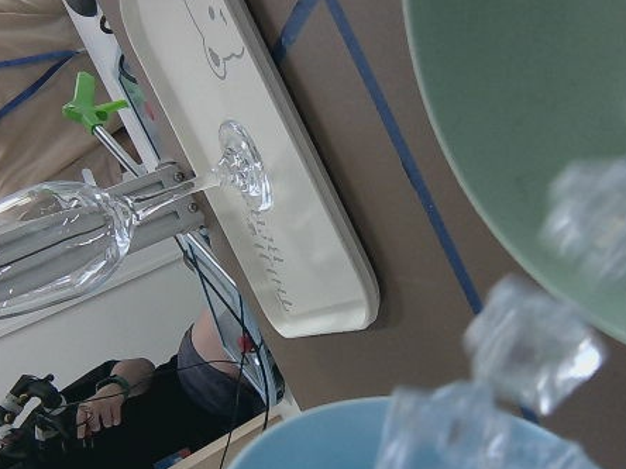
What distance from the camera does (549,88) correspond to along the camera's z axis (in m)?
0.166

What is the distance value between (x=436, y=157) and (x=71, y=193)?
10.24 inches

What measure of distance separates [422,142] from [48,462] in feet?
4.183

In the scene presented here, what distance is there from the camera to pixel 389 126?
302 millimetres

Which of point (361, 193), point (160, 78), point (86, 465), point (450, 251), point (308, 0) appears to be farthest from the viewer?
point (86, 465)

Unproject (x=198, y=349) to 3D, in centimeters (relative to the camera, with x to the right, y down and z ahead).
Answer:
(-25.1, 25.3, 144.0)

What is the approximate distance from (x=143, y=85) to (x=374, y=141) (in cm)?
41.0

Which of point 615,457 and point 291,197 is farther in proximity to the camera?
point 291,197

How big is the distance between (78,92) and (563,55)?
1.164m

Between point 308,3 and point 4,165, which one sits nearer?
point 308,3

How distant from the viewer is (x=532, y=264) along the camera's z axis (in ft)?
0.523

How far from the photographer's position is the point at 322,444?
0.583 feet

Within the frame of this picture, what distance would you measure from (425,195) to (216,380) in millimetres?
1209

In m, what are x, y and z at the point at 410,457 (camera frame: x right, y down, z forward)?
(0.027, 0.062, 0.178)

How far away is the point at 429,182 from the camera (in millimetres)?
292

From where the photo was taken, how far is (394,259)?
0.351 metres

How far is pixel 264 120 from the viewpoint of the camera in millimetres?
420

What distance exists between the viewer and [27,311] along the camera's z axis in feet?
1.404

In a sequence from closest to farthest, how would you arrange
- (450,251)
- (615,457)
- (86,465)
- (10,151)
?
(615,457) < (450,251) < (86,465) < (10,151)

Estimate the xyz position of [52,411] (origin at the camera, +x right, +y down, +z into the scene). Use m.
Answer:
(-0.482, 0.331, 1.232)

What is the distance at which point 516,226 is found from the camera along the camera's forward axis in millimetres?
164

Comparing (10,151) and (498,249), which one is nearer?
(498,249)

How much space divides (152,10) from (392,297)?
310 millimetres
